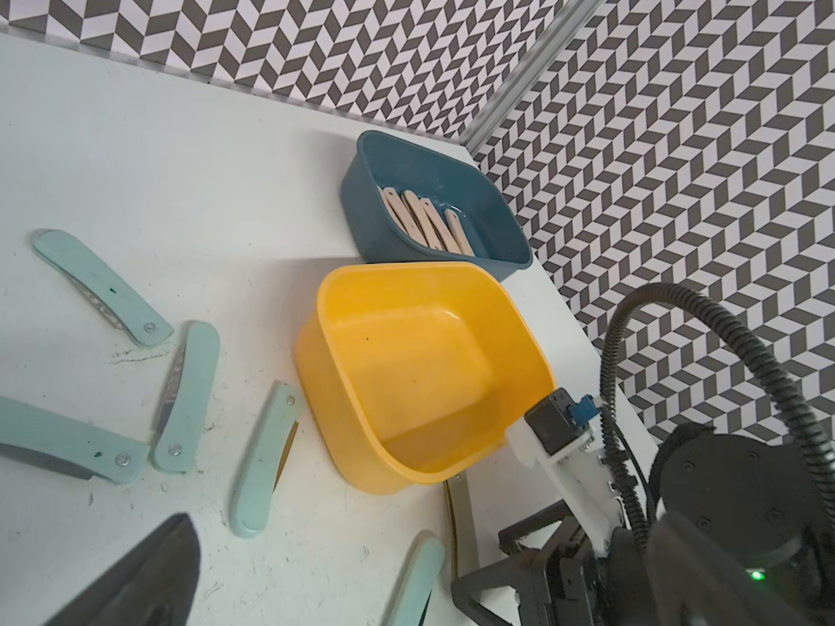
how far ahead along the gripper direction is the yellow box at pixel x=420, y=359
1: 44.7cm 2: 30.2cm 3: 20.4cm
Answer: 2: 30.2cm
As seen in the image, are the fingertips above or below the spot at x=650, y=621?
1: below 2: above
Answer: 2: above
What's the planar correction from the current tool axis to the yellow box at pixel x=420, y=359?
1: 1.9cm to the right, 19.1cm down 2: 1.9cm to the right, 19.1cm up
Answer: 1: 1.9cm to the right, 19.1cm down
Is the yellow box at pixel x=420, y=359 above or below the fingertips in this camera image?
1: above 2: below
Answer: 1: above
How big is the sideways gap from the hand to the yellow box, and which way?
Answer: 1.9cm to the right.
